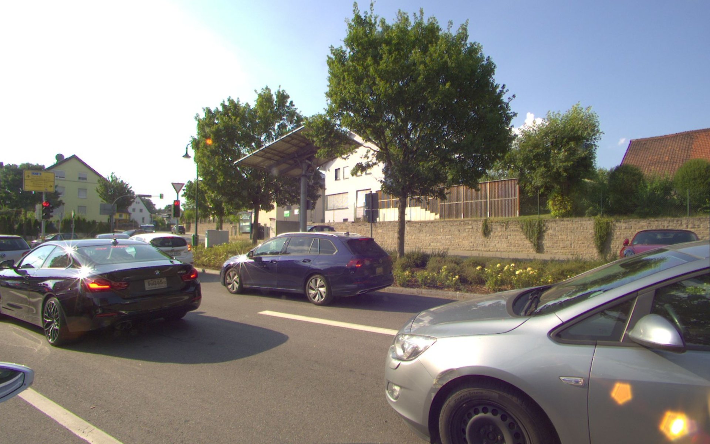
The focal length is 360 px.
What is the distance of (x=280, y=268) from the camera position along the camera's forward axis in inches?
313

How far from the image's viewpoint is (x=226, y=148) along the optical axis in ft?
54.6

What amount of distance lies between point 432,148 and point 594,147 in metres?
17.0

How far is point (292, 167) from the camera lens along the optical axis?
52.8 feet

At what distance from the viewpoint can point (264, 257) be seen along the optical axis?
831 cm

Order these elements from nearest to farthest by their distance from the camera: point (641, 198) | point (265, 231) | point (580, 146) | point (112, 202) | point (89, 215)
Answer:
point (641, 198), point (580, 146), point (265, 231), point (112, 202), point (89, 215)

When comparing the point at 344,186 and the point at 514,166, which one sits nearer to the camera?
the point at 514,166

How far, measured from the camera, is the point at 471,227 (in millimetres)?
24266

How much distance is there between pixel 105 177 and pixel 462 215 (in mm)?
52847

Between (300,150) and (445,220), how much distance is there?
48.3 ft

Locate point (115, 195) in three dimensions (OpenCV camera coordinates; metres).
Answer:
(-35.63, -4.75, 53.98)

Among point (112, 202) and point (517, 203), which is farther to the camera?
point (112, 202)

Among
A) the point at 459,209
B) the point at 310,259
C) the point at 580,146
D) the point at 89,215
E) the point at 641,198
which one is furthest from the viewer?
the point at 89,215

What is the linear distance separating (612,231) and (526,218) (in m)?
5.28

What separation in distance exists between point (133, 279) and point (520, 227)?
21237 millimetres

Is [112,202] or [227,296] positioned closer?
[227,296]

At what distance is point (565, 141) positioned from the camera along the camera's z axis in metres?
20.3

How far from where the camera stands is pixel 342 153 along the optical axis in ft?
37.3

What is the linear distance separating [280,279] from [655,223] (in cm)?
1822

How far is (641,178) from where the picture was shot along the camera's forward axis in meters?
18.8

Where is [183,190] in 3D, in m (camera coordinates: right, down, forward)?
(-14.33, -3.08, 30.31)

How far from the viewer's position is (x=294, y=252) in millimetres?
8350

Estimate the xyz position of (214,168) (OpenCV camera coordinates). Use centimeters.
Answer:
(-676, -279, 1742)
